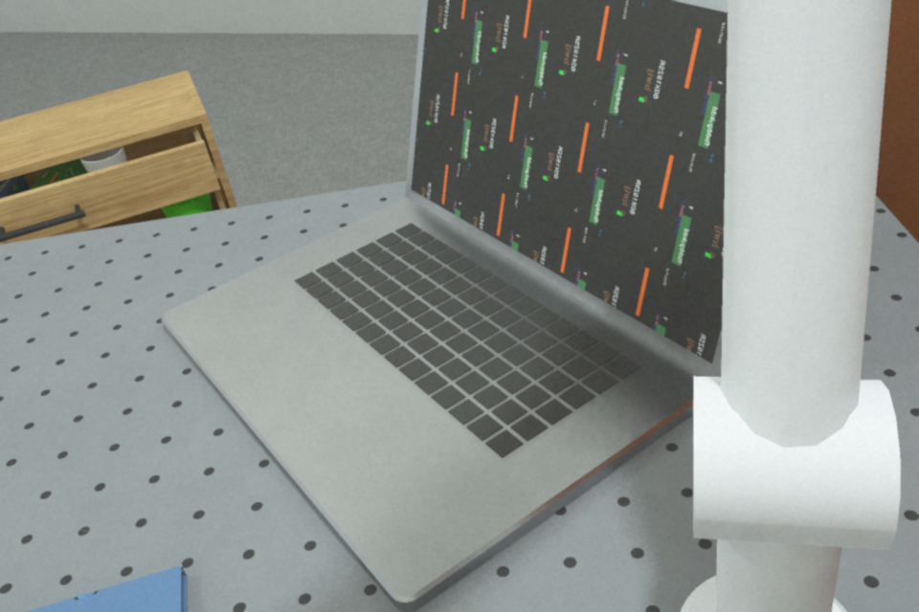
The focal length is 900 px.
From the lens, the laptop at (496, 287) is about 26 inches away.
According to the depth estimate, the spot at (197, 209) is 57 inches from the camera.
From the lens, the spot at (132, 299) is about 29 inches away.
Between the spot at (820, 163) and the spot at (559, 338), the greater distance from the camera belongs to the spot at (559, 338).
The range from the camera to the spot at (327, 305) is 26 inches.
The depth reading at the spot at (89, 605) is 19 inches.
